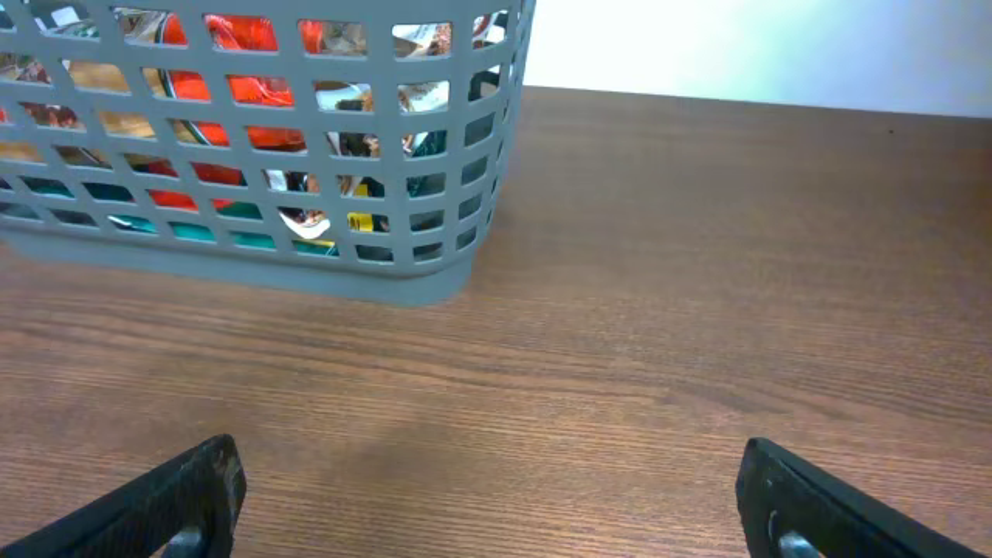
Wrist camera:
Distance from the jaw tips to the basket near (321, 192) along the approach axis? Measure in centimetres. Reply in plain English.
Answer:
The forward distance from the fingertips along the approach axis to the basket near (321, 192) is 16.6 cm.
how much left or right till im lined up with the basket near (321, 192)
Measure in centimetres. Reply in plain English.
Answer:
The left-right offset of the basket near (321, 192) with respect to the end effector is 8.3 cm left.
